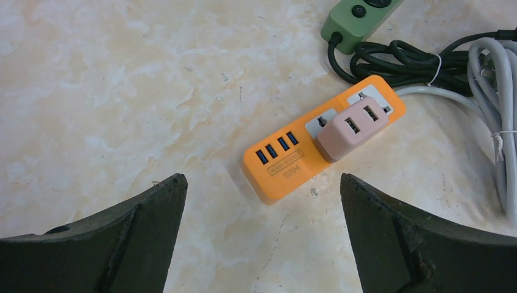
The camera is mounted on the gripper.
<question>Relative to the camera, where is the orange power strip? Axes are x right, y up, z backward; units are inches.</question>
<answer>(0.7, -0.5, -8.5)</answer>
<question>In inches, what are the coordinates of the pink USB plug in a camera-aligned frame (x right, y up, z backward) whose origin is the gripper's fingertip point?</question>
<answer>(2.5, 1.3, -1.4)</answer>
